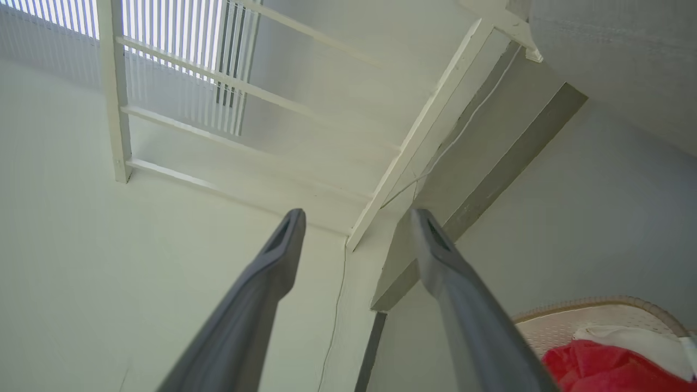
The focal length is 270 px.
Prompt: How far away does the surface at (620, 93) sit from the point where this was shot?
Response: 23.4 centimetres.

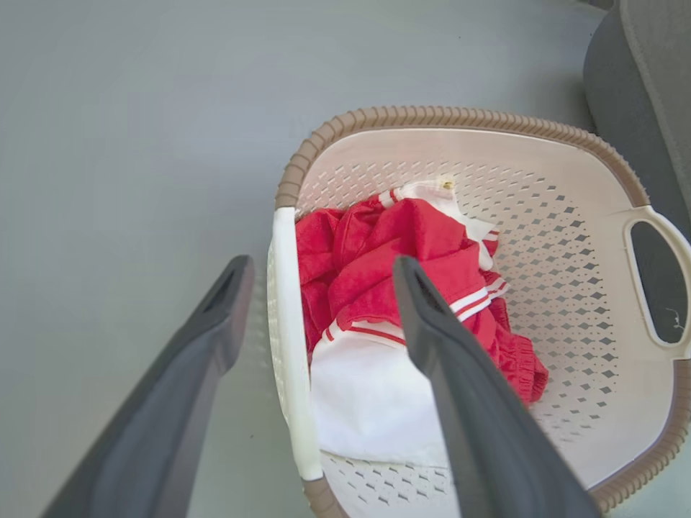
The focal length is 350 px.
Prompt: How far away does the surface at (565, 104) sit from the point where this was shot?
Response: 51.4 centimetres.

